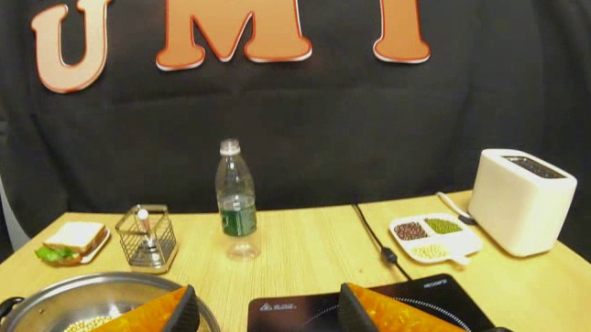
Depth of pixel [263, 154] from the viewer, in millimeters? 661 millimeters.
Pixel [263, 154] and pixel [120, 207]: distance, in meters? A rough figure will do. 0.41 meters.
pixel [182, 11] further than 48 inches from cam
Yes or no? No.
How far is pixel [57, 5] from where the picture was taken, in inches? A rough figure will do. 18 inches.
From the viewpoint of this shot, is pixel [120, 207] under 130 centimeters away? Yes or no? Yes.
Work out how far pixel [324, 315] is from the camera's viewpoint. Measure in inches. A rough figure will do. 11 inches.
